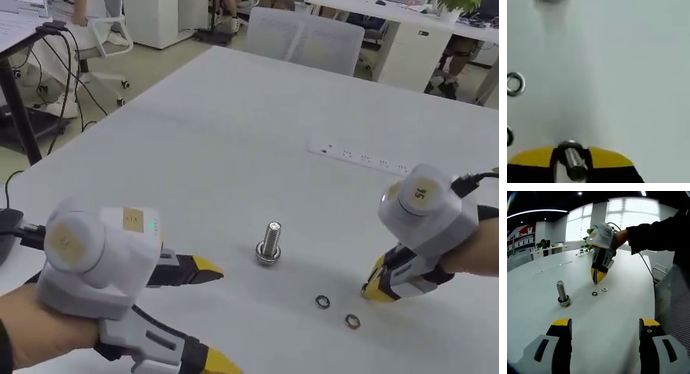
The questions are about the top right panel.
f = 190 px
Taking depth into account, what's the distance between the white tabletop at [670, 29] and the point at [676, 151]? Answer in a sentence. The distance of the white tabletop at [670, 29] from the point at [676, 151] is about 12.0 centimeters.
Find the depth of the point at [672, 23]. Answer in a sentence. The distance between the lens and the point at [672, 23] is 17.9 centimeters.
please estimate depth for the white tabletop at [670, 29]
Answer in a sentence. The distance between the camera and the white tabletop at [670, 29] comes out to 17.7 centimeters.
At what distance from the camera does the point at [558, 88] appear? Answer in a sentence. The point at [558, 88] has a depth from the camera of 14.2 centimeters.
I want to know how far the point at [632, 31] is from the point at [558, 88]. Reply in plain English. Straight-line distance, the point at [632, 31] to the point at [558, 88]: 8.7 centimeters.
